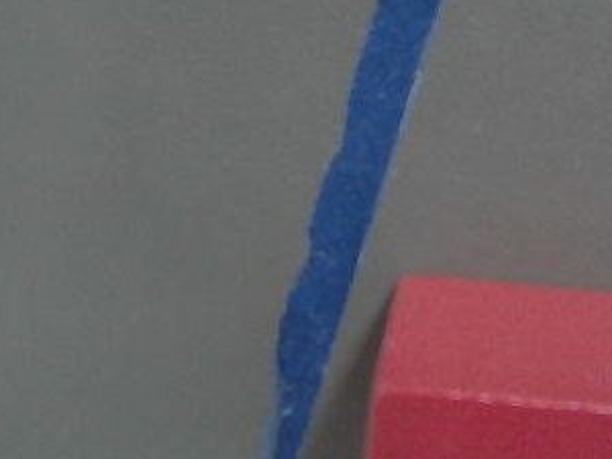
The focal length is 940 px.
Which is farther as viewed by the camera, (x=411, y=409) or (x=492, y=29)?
(x=492, y=29)

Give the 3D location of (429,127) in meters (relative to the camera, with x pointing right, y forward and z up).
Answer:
(0.021, 0.157, 0.017)

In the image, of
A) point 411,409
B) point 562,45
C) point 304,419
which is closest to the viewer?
point 411,409

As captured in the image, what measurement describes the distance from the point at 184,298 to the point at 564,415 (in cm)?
7.8

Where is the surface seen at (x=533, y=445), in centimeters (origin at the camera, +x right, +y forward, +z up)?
(2.8, 11.6, -2.7)

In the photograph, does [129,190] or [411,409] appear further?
[129,190]

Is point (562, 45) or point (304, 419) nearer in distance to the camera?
point (562, 45)

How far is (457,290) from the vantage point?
157 millimetres

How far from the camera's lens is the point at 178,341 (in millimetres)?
173

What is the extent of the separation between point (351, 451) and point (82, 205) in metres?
0.06

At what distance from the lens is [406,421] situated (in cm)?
11.8

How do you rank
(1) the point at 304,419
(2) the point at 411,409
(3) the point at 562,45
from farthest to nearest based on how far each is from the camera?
(1) the point at 304,419 → (3) the point at 562,45 → (2) the point at 411,409

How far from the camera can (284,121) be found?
0.527ft

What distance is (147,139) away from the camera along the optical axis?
0.17 metres

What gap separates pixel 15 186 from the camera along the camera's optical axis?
171mm

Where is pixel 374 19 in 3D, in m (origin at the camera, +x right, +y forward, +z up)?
(0.011, 0.155, 0.035)

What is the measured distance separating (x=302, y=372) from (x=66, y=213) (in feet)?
0.16

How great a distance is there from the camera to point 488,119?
0.16 m

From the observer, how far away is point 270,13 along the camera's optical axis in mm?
157

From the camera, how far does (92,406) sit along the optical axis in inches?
7.02

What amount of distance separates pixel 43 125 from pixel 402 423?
8.6cm

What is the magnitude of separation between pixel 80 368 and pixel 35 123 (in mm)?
44
